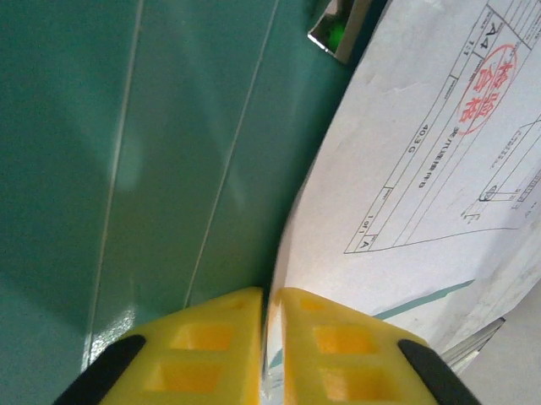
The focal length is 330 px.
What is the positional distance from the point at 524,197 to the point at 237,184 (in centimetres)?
19.6

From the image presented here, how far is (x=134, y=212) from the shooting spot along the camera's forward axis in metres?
0.06

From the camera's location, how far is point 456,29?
75 mm

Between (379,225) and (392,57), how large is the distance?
0.06 meters

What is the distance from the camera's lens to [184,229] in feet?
0.21

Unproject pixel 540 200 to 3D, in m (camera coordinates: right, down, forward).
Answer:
(0.178, 0.000, 0.215)

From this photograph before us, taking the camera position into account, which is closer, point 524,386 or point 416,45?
point 416,45

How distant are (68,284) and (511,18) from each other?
0.12m

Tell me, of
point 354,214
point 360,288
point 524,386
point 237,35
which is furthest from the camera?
point 524,386

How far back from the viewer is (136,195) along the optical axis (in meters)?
0.06

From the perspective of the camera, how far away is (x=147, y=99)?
0.05 metres

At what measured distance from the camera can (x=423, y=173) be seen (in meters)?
0.11

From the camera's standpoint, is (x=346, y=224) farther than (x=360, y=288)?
No

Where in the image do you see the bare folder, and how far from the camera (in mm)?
[126,169], 52 mm

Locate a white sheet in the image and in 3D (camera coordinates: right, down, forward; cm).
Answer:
(422, 185), at (5.1, -0.5, 11.0)

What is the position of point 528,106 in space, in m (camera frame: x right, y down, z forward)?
(0.096, -0.035, 0.122)

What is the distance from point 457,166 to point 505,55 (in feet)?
0.12

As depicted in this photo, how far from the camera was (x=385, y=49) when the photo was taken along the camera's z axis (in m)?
0.07

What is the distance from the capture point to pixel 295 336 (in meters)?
0.07
